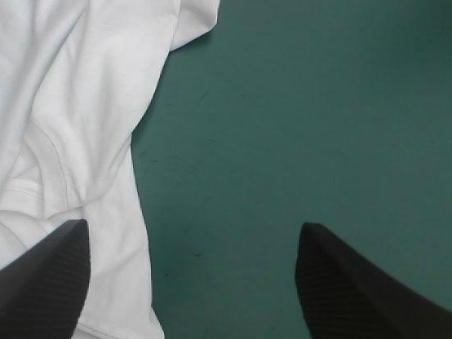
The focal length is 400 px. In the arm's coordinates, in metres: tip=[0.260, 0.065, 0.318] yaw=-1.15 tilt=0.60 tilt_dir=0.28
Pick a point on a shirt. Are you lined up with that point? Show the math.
Shirt: at (28, 90)
Spot straight below the gripper: (162, 242)
Offset right in the picture ≈ -0.123 m
Offset up in the picture ≈ 0.131 m
Picture right, in the arm's axes = (cos(yaw), sin(yaw)) = (cos(-1.15), sin(-1.15)) = (0.408, -0.913)
Picture up, in the arm's axes = (-sin(yaw), cos(yaw)) = (0.913, 0.408)
Move = offset right * picture right + offset up * picture up = -0.123 * (0.408, -0.913) + 0.131 * (0.913, 0.408) = (0.069, 0.166) m
Target = tip + move = (0.260, 0.065) + (0.069, 0.166) = (0.329, 0.231) m
Distance to move = sqrt(0.069^2 + 0.166^2) = 0.180 m
Lined up (within 0.02 m)? 0.180 >= 0.02, so no
